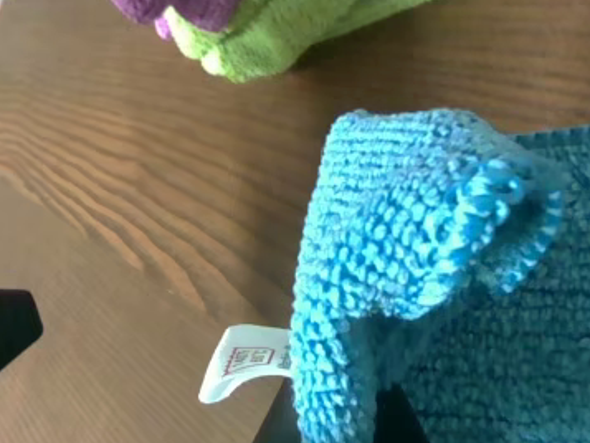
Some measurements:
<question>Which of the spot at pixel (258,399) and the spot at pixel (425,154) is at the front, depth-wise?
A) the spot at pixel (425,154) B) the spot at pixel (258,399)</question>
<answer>A)</answer>
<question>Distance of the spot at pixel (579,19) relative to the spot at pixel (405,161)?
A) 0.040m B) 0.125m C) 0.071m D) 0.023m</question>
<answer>B)</answer>
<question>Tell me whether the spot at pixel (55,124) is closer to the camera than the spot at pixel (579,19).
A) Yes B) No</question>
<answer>B)</answer>
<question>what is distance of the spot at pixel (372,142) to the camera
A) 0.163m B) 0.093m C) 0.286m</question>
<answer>B)</answer>
